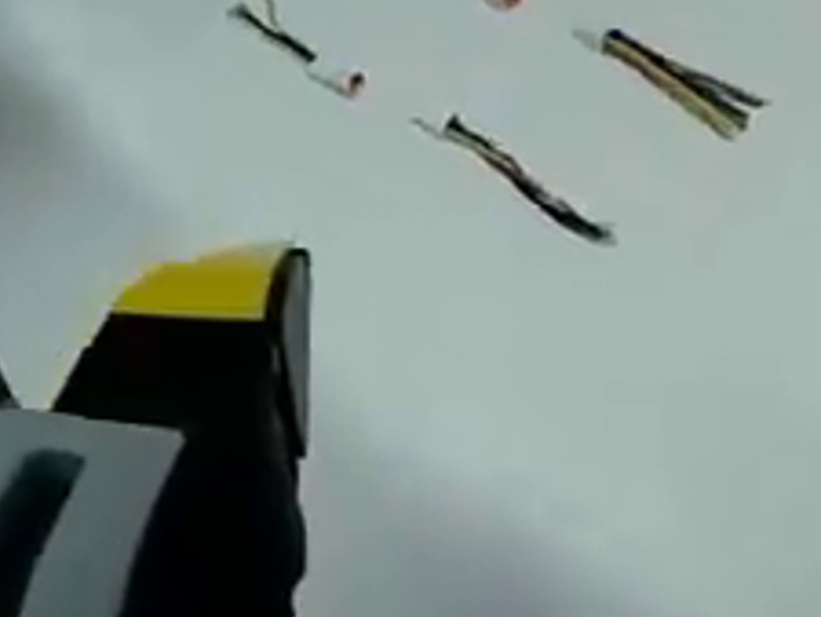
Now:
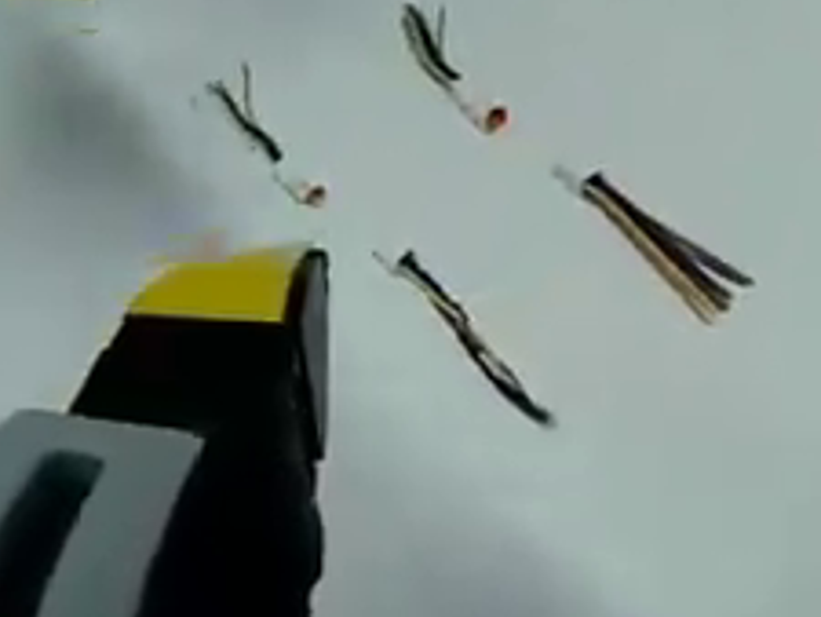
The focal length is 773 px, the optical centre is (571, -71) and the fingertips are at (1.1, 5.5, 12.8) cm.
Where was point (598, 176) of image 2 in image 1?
[616, 31]
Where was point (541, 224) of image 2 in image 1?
[568, 76]
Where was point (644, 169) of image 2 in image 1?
[652, 22]
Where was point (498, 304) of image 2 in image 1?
[540, 148]
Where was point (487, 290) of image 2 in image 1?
[529, 137]
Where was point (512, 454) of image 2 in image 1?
[558, 292]
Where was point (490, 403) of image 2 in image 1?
[546, 232]
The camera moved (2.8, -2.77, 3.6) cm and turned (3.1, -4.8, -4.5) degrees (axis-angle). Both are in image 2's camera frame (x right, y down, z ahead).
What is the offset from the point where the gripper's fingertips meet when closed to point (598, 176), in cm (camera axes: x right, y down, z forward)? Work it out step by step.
Same point in image 1: (616, 31)
Lens distortion: too large to triangulate
Depth ≈ 25.9 cm
Right of the camera ≈ 1.0 cm
Down from the camera ≈ 8.6 cm
From the fingertips = (right, down, depth) − fingertips = (1.0, 8.6, 25.9) − (1.1, 5.5, 12.8) = (-0.1, 3.1, 13.1) cm
Would the fingertips close on that exact spot? no
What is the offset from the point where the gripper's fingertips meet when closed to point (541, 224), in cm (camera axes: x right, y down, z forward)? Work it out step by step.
Same point in image 1: (568, 76)
Lens distortion: too large to triangulate
Depth ≈ 24.9 cm
Right of the camera ≈ -1.0 cm
Down from the camera ≈ 10.0 cm
From the fingertips = (right, down, depth) − fingertips = (-1.0, 10.0, 24.9) − (1.1, 5.5, 12.8) = (-2.1, 4.5, 12.1) cm
Would the fingertips close on that exact spot? no
